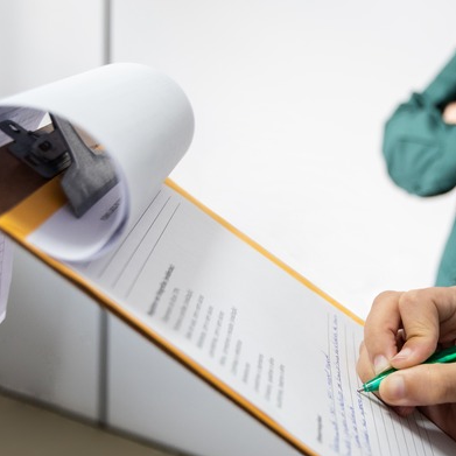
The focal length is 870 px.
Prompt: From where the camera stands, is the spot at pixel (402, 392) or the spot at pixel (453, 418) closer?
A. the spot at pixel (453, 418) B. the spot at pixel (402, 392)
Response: B

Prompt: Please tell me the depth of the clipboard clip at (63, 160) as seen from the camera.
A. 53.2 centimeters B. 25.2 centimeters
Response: A

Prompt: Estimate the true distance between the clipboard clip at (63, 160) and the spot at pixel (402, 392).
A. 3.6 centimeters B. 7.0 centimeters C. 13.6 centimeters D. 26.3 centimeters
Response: D

